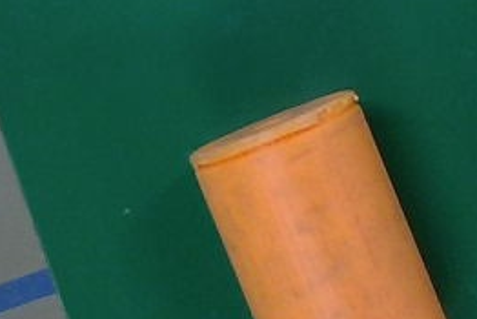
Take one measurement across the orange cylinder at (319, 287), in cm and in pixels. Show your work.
Real size ≈ 4.3 cm
Edges: (254, 314), (416, 249)
Apparent size = sqrt((416 - 254)^2 + (314 - 249)^2) = 175 px
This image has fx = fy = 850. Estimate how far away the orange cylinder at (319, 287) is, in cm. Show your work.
Distance from the camera = focal length * real size / apparent size = 850 * 4.3 / 175 = 20.9 cm
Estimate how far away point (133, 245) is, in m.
0.236
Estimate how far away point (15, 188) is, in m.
0.309
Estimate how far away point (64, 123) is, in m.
0.234
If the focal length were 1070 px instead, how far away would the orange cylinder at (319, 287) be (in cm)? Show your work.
Distance from the camera = focal length * real size / apparent size = 1070 * 4.3 / 175 = 26.3 cm
